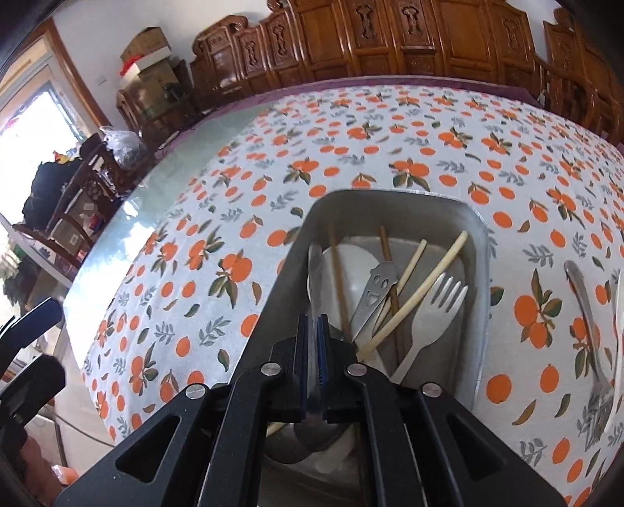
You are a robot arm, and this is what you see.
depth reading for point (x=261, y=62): 104cm
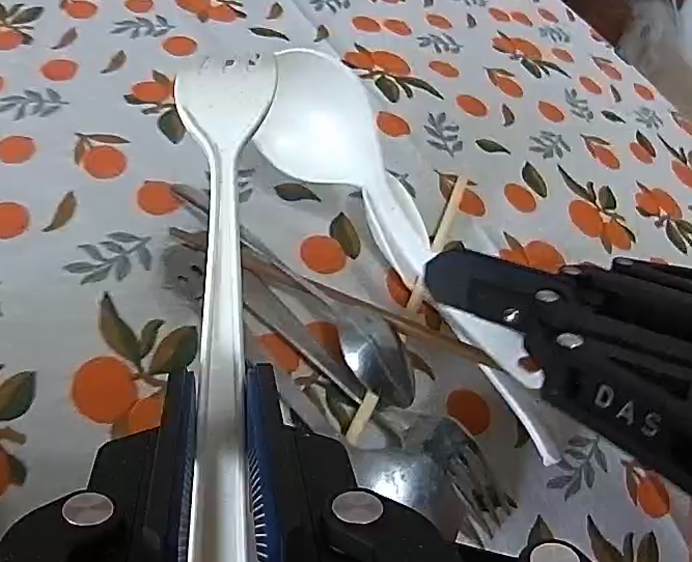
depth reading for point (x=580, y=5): 109cm
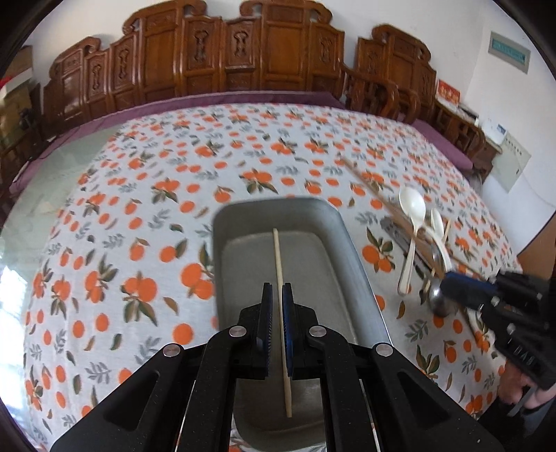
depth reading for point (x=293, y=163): 34cm
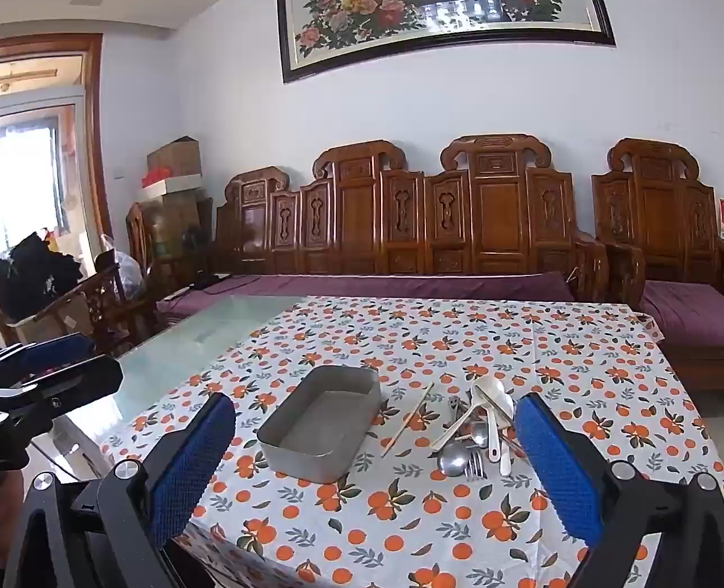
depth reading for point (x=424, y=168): 163cm
